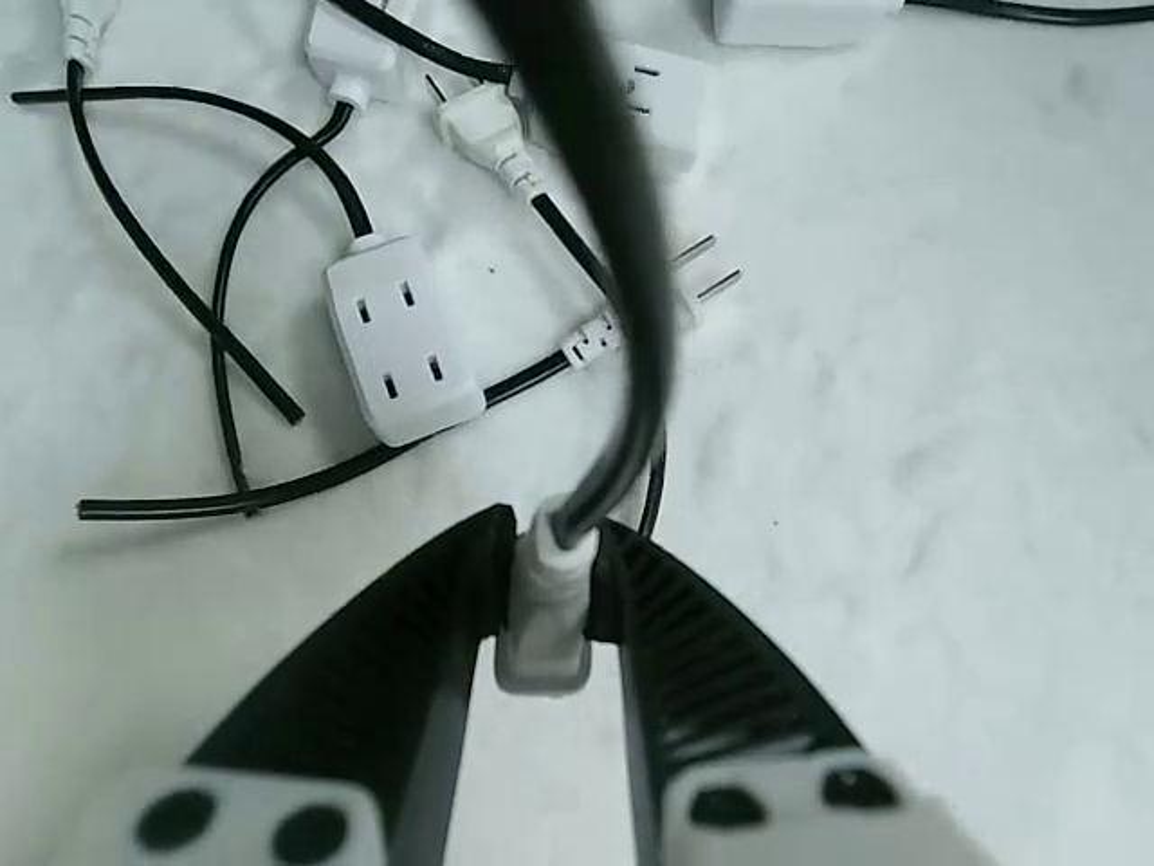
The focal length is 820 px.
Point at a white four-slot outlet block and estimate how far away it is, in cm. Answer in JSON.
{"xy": [401, 341], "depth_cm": 20.9}
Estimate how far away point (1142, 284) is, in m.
0.232
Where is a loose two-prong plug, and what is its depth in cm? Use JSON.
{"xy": [689, 311], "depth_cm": 22.1}
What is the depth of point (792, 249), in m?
0.235
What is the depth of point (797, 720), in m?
0.088
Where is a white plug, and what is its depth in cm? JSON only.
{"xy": [541, 630], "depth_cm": 12.7}
